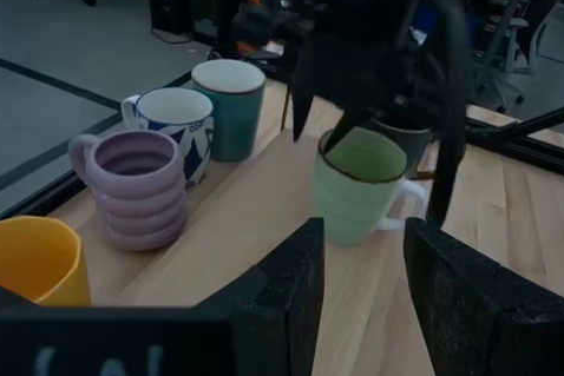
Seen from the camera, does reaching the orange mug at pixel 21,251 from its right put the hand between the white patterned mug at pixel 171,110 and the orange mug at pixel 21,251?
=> yes
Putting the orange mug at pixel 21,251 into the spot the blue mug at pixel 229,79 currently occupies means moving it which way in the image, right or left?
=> right
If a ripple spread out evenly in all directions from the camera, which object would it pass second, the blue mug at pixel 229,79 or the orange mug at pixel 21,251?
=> the blue mug
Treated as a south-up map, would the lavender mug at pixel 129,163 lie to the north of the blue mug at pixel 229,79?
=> yes
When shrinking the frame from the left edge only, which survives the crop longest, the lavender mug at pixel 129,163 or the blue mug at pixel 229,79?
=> the blue mug
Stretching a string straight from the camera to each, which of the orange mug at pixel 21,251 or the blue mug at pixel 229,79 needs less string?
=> the orange mug
